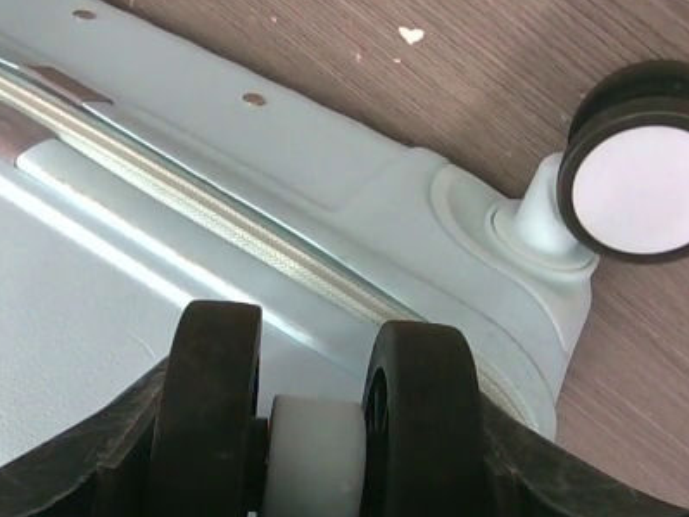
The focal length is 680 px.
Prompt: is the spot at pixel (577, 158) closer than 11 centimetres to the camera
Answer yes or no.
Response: no

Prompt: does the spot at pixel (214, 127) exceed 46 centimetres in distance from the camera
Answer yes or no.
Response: no

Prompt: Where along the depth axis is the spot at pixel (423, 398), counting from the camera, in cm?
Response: ~9.9 centimetres

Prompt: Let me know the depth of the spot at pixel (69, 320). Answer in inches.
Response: ~7.3 inches

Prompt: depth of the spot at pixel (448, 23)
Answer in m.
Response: ~0.274 metres

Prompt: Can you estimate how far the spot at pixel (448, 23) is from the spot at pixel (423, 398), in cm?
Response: ~21.0 centimetres

